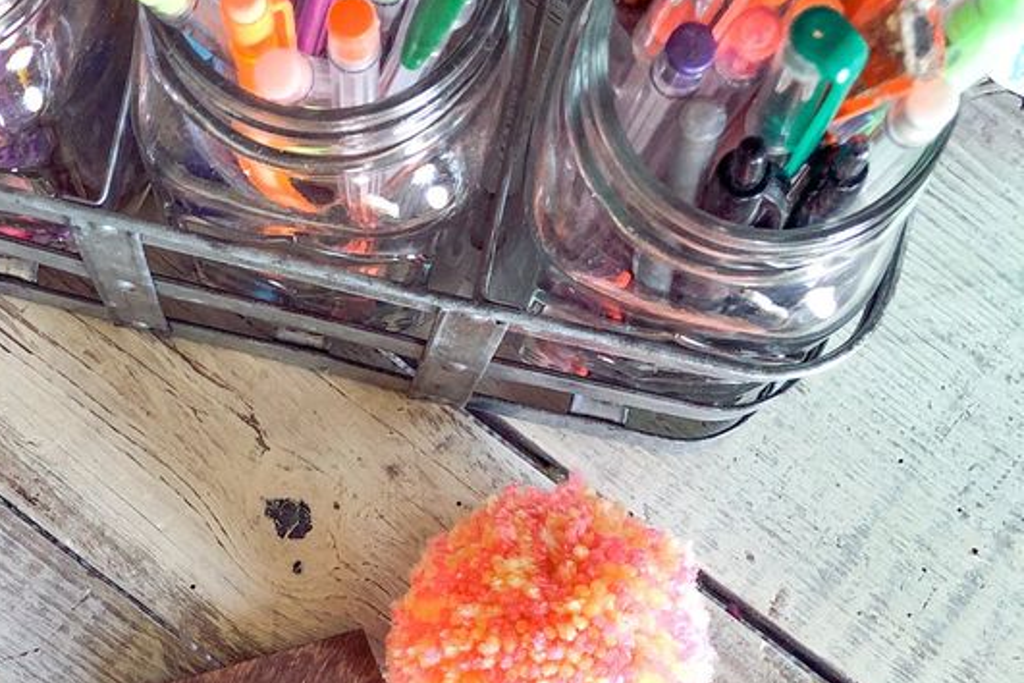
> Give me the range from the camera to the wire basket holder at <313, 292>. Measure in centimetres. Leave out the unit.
53.6
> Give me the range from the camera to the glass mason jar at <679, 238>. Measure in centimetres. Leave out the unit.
47.2
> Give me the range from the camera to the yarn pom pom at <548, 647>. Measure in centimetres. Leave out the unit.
51.5
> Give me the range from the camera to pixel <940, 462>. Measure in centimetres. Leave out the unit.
58.0
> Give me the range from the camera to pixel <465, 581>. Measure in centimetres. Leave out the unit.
52.8
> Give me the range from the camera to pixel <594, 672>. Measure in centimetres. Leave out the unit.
51.4
